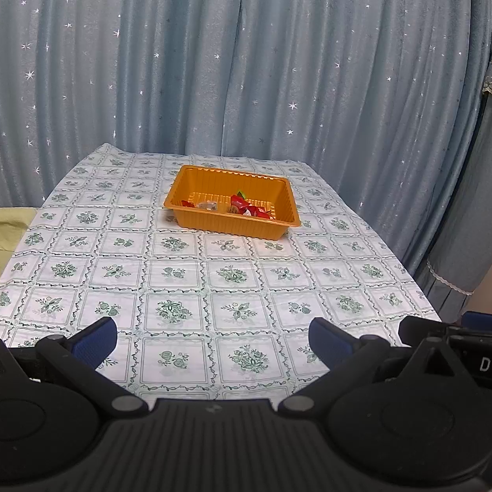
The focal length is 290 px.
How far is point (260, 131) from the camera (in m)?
1.042
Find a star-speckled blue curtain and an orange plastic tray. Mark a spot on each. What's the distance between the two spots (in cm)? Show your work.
Star-speckled blue curtain: at (181, 86), depth ≈ 92.1 cm
Orange plastic tray: at (233, 228), depth ≈ 59.9 cm
Offset across the image ≈ 55.2 cm
Depth offset = 92.1 − 59.9 = 32.2 cm
Straight-line distance = √(offset across the image² + depth offset²) = √(55.2² + 32.2²) = 63.9 cm
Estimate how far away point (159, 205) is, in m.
0.680
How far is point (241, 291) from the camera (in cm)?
48.1
